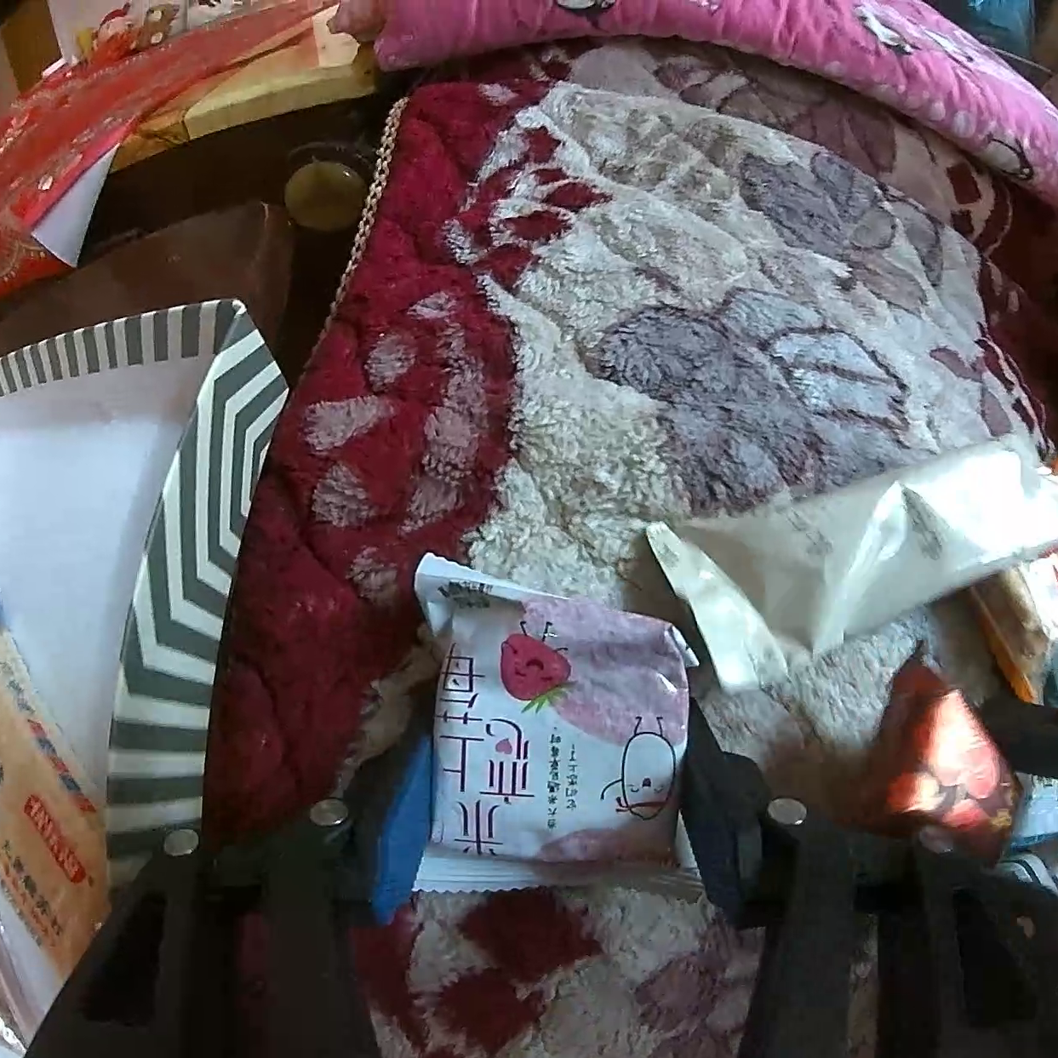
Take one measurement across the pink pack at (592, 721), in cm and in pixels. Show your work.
Physical span ≈ 5.1 cm
Edges: (434, 722), (688, 721)
Span in the image = √((688 − 434)² + (722 − 721)²) = 254 px
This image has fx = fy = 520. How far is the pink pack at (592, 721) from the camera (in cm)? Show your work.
Distance = focal length × physical span ÷ span in the image = 520 × 5.1 ÷ 254 = 10.4 cm
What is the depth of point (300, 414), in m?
0.150
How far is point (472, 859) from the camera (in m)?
0.097
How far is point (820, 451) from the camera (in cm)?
14.0
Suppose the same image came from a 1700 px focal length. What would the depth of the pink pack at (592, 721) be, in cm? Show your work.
Distance = focal length × physical span ÷ span in the image = 1700 × 5.1 ÷ 254 = 34.1 cm
